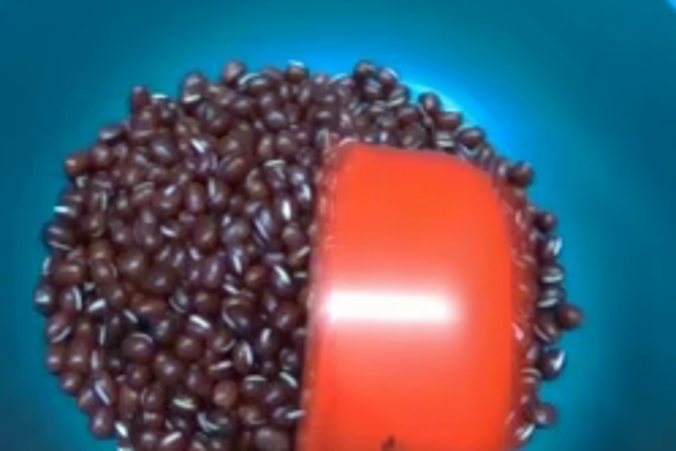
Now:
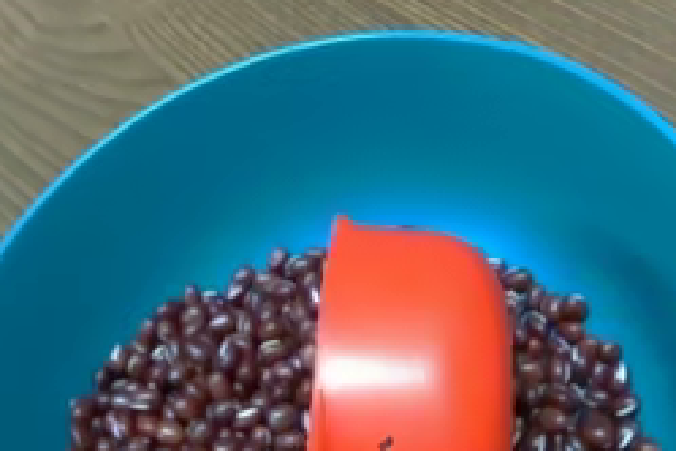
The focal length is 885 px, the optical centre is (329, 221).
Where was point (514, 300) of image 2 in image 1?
[466, 150]
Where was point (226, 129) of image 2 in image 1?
out of view
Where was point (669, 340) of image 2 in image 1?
[619, 212]
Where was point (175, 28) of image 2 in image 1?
out of view
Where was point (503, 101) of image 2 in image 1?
out of view
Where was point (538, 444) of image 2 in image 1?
hidden
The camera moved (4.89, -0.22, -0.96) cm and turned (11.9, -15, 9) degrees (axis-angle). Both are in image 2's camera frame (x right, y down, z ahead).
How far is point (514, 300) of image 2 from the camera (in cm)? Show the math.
Same point in image 1: (466, 150)
Lens distortion: small
Corrected for the turn = (466, 150) rotated by (-11.9, 15, -9) degrees = (721, 295)
Disparity in x = 721 - 514 = 207 px
Pixels from centre = 721 - 329 = 392 px
Depth = (focal length * move right - pixels from centre * move ahead) / disparity = (885 * 4.89 - 392 * (-0.96)) / 207 = (4327.65 - (-376.32)) / 207 = 4703.97 / 207 = 22.7 cm
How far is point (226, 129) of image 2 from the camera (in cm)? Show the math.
Same point in image 1: out of view, so can't triangulate
Depth by eye: about 22.9 cm
